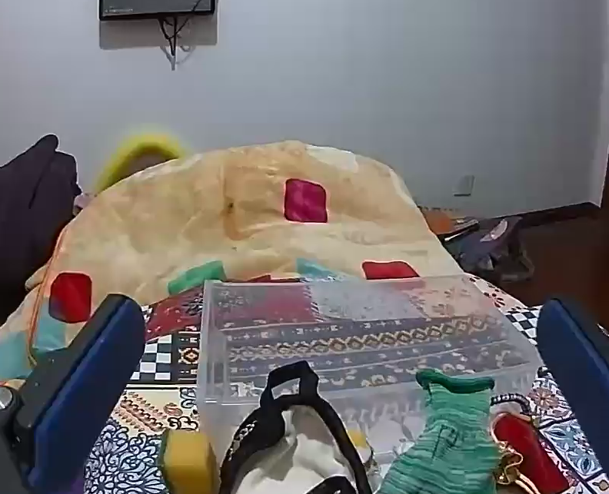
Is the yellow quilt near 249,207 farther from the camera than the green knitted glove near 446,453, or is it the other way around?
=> The yellow quilt is further.
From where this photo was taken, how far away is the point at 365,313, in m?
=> Looks like 0.481 meters.
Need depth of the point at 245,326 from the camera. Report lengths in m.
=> Estimated at 0.487 meters.
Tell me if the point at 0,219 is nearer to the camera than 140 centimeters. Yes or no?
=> Yes
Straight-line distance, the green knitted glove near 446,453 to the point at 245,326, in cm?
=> About 27.8 centimeters.
